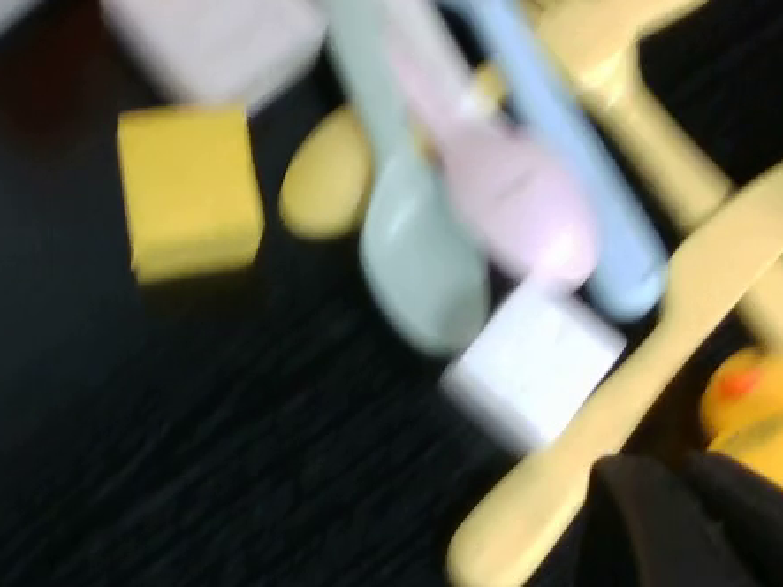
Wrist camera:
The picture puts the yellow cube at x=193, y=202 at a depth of 31.1 cm.
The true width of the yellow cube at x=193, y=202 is 3.9 cm.
